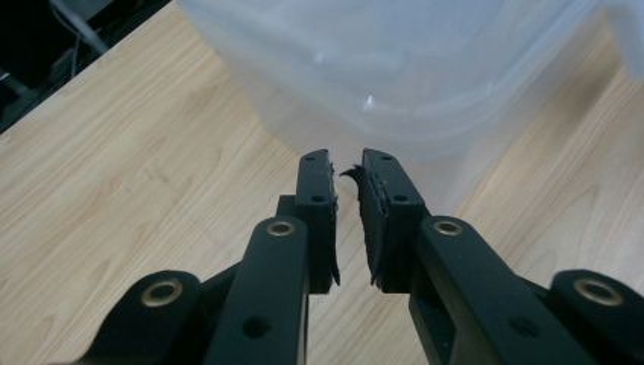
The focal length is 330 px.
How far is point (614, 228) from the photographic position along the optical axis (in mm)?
178

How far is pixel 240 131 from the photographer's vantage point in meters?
0.273

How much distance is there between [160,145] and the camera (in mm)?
287

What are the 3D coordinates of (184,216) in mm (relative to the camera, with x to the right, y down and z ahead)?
(-102, 25, 244)

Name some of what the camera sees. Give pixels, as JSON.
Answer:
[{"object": "box wall", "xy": [380, 69]}]

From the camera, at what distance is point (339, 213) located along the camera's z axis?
0.217 metres

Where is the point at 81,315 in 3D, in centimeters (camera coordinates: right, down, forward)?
(-16.5, 9.1, 22.4)

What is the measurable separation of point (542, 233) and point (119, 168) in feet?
1.047

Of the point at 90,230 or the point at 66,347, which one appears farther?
the point at 90,230

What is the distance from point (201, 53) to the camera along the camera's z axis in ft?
1.111

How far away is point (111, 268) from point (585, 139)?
1.086 feet

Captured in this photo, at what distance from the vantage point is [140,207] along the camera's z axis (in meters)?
0.258

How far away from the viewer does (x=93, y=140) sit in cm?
31.0

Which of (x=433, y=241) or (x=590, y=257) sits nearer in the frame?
(x=433, y=241)

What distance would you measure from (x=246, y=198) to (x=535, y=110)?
0.686ft

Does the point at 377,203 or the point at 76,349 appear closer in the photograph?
the point at 377,203

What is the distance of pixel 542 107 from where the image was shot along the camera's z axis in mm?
222

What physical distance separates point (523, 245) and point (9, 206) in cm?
40.5
